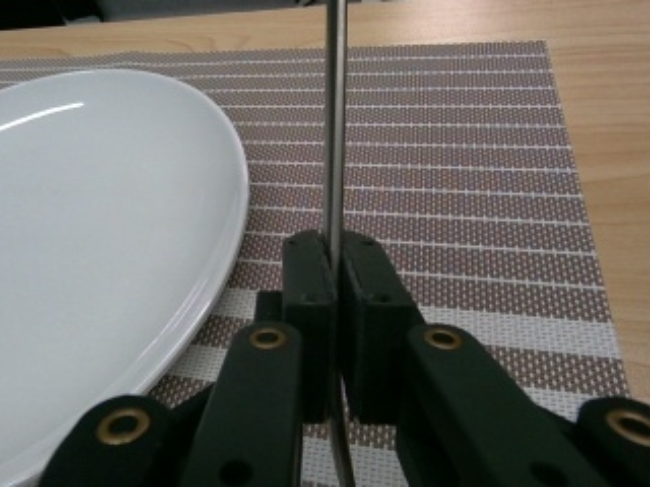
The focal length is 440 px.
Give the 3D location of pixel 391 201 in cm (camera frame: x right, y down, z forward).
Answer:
(2.5, -1.6, 17.3)

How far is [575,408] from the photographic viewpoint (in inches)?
4.67

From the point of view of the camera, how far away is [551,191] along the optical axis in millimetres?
169

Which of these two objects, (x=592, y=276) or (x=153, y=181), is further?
(x=153, y=181)

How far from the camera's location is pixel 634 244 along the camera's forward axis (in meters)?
0.154

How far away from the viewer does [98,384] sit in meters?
0.133

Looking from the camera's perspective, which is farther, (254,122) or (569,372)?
(254,122)

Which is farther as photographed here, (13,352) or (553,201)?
(553,201)

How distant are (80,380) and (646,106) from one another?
0.785 feet

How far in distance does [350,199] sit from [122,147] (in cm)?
11.1

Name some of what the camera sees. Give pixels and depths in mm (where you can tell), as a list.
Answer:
- striped placemat (470, 203): 169 mm
- slim metal utensil handle (332, 122)

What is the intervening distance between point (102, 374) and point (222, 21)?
226 mm

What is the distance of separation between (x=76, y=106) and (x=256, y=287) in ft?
0.481

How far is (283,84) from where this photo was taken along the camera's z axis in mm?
224

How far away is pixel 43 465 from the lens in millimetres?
109

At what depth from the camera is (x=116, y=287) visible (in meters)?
0.156

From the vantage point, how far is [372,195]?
176 millimetres

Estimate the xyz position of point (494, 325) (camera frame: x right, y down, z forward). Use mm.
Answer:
(52, 25, 141)
